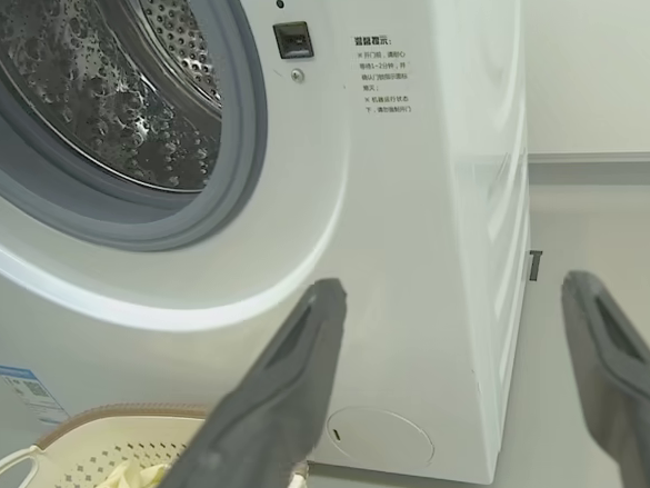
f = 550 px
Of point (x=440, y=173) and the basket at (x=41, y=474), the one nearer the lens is point (x=440, y=173).
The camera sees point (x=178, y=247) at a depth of 0.503 meters.
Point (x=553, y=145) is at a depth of 0.926 meters.
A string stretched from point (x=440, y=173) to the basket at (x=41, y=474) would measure 0.476 meters.
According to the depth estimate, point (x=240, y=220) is 0.453 meters from the camera.
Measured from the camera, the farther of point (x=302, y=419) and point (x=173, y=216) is point (x=173, y=216).
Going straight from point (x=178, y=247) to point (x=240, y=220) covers 0.078 meters.
